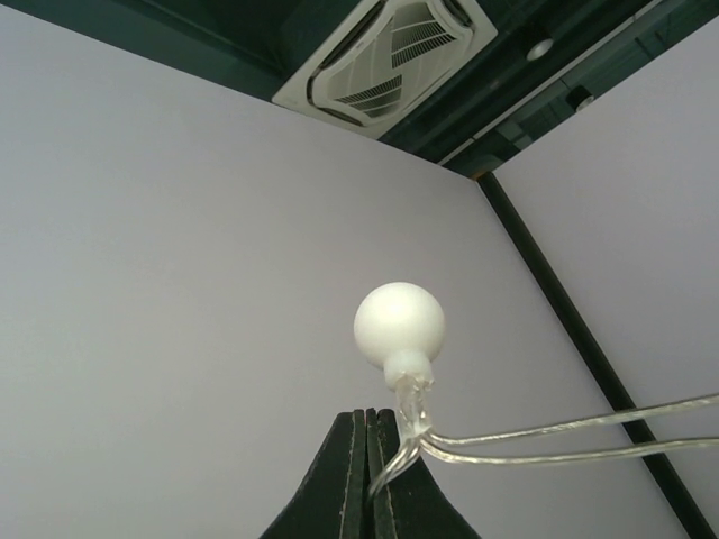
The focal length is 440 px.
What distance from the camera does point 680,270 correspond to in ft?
2.259

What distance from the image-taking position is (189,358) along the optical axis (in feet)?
0.651

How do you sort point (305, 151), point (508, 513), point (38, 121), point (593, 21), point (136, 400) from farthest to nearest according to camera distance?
point (593, 21), point (305, 151), point (508, 513), point (38, 121), point (136, 400)

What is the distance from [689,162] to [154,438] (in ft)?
2.661

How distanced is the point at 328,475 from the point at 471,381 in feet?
1.182

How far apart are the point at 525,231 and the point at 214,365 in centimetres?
71.0

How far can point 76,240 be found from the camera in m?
0.187

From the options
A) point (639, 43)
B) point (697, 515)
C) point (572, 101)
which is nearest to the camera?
point (697, 515)

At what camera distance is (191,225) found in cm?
24.1

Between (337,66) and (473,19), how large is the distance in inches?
29.00

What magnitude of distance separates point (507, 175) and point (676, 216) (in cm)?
28.1

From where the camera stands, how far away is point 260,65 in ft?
7.148

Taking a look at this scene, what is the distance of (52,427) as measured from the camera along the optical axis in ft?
0.479

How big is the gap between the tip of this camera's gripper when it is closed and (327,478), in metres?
0.034

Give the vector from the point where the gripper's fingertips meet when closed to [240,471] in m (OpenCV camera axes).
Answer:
(-0.054, 0.051, 0.094)

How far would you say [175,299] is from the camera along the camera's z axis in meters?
0.209

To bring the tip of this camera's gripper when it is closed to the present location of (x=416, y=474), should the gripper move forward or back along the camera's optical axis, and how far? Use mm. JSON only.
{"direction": "back", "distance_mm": 32}

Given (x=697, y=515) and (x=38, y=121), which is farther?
(x=697, y=515)

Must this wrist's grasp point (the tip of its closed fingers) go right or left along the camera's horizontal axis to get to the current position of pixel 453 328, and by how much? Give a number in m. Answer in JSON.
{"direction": "right", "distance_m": 0.086}

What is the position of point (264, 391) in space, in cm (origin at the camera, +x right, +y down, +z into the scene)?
(-5.0, 5.9, 22.1)

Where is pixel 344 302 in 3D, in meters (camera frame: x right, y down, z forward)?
(-0.014, 0.021, 0.311)

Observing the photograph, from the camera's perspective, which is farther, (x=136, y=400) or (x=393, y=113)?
(x=393, y=113)

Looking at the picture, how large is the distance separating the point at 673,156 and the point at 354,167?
1.832 ft

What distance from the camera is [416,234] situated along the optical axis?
48.0cm

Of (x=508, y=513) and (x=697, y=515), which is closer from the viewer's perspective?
(x=508, y=513)

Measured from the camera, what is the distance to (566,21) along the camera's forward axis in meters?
2.395

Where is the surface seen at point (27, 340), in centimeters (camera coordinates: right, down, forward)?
(-11.9, 2.4, 15.4)
